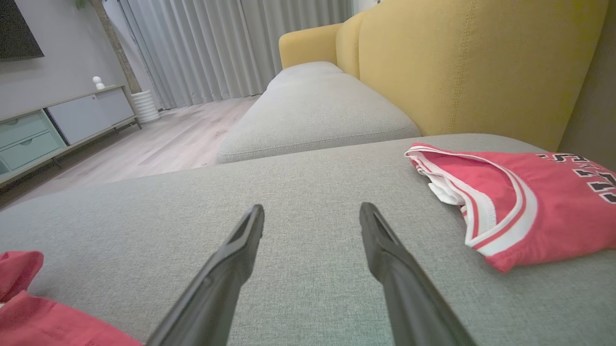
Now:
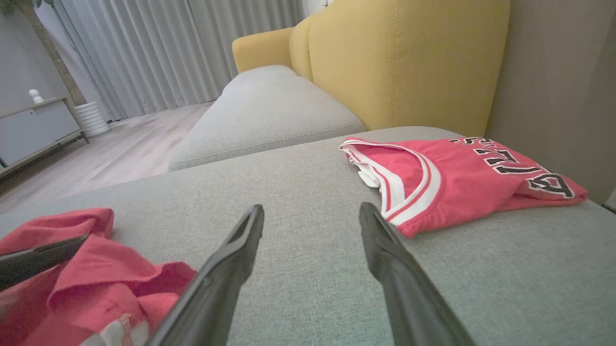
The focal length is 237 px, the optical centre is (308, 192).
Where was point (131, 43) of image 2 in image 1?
[184, 36]
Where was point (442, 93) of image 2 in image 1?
[516, 99]
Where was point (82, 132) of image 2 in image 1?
[135, 118]
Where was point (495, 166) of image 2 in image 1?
[603, 193]
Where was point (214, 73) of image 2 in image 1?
[259, 68]
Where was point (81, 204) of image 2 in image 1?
[135, 190]
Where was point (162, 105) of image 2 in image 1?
[208, 97]
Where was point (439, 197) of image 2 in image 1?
[537, 225]
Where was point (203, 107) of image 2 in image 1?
[246, 101]
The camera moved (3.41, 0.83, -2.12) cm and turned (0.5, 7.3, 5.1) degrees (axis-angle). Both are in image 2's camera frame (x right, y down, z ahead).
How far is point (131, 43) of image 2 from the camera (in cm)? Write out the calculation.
In image 1: (184, 36)
Lens distortion: too large to triangulate
Estimated depth ≈ 288.4 cm
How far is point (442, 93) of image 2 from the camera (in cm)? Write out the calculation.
In image 1: (516, 99)
Lens distortion: too large to triangulate
Estimated depth ≈ 55.8 cm
